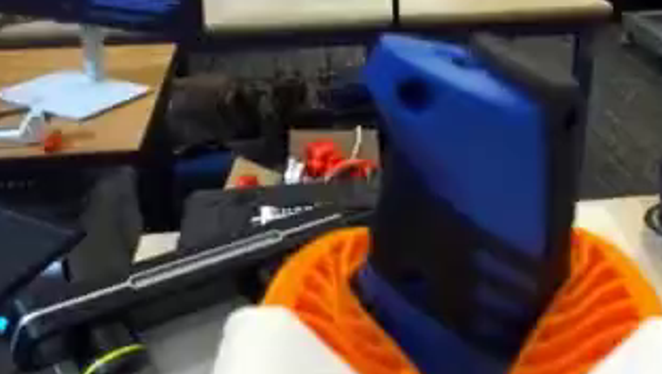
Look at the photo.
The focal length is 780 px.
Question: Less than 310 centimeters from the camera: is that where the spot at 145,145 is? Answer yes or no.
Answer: yes

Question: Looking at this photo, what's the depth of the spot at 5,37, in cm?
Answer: ~210.0 centimeters

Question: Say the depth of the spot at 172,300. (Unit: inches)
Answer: ~10.8 inches

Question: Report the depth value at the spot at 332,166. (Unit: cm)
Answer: ~120.7 centimeters

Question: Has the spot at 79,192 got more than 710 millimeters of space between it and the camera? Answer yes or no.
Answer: yes

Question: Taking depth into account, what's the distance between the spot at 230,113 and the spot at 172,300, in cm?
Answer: ~270.4 centimeters

